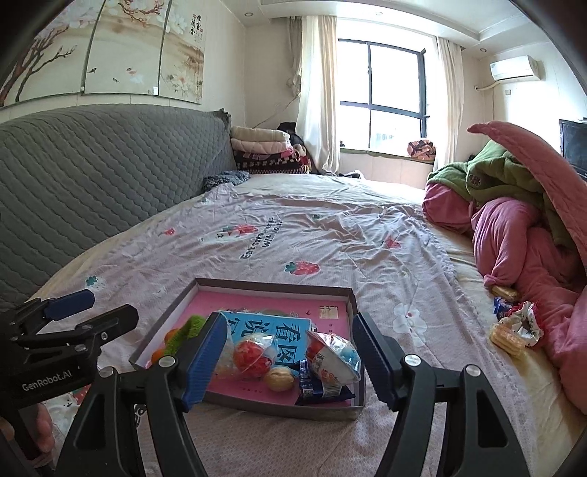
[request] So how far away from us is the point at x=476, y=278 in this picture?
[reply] About 44.8 centimeters.
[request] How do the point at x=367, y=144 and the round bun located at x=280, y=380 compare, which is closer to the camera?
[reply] The round bun located at x=280, y=380 is nearer.
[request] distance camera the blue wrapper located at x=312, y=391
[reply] Roughly 21.1 centimeters.
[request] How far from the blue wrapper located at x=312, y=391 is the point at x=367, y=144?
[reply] Just about 349.4 centimeters.
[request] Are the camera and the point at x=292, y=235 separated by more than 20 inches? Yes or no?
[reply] yes
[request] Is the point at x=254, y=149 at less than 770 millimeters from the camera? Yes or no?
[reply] no
